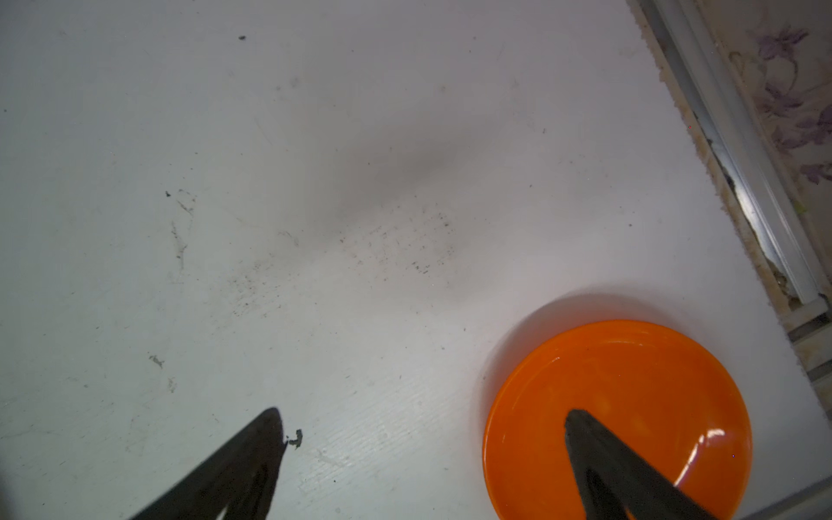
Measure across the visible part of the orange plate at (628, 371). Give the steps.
True size ~ 14.6 cm
Edge pixels: (488, 420), (748, 419)
Size in the image = sqrt((748 - 488)**2 + (420 - 419)**2) = 260 px
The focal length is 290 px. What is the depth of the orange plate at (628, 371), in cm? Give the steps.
Depth = focal length * true size / size in the image = 290 * 14.6 / 260 = 16.3 cm
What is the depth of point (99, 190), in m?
0.183
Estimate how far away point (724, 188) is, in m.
0.173
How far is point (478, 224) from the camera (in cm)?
17.8
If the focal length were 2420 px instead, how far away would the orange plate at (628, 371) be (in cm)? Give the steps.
Depth = focal length * true size / size in the image = 2420 * 14.6 / 260 = 135.9 cm
